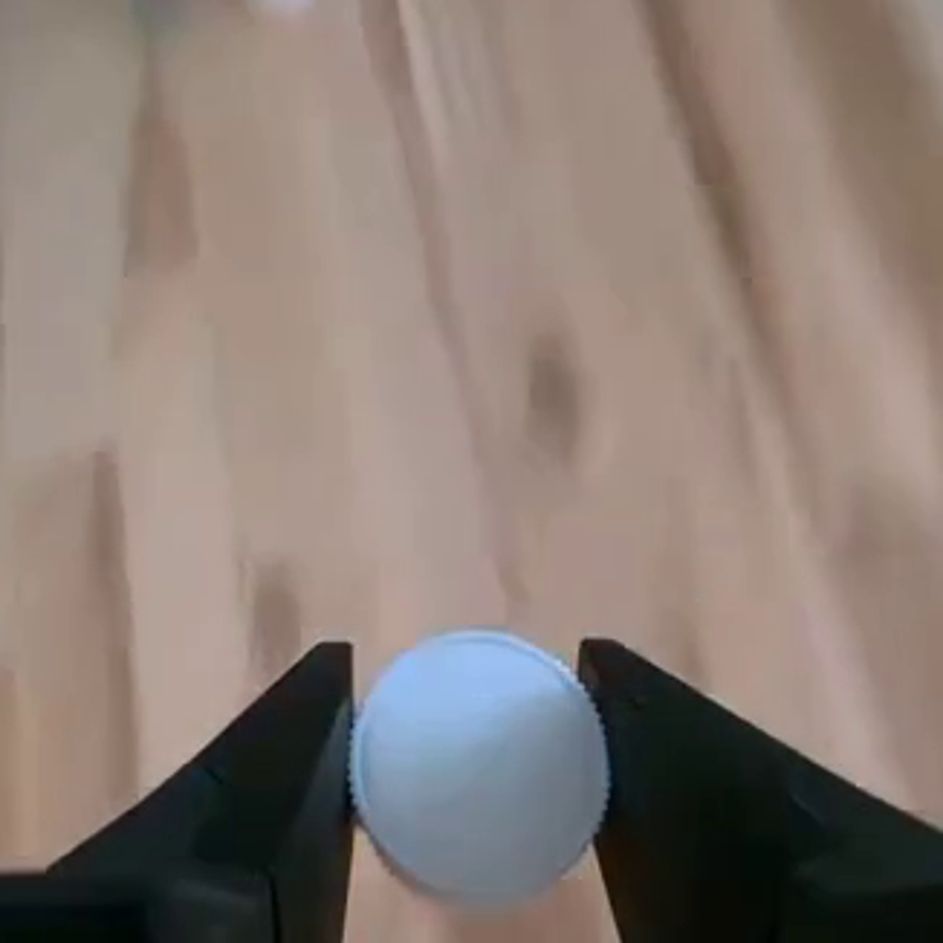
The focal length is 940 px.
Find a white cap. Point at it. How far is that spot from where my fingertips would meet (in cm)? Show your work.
Where the fingertips would meet: at (480, 680), depth ≈ 10.9 cm
White cap: at (475, 739), depth ≈ 9.0 cm
Forward = object depth - fingertip depth = 9.0 - 10.9 = -1.9 cm
Right of the fingertips ≈ -0.2 cm
Down from the fingertips ≈ 0.3 cm
Distance = sqrt(forward^2 + right^2 + down^2) = sqrt((-1.9)^2 + (-0.2)^2 + 0.3^2) = 1.9 cm
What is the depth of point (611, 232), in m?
0.32
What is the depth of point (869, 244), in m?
0.30
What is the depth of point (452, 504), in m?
0.30
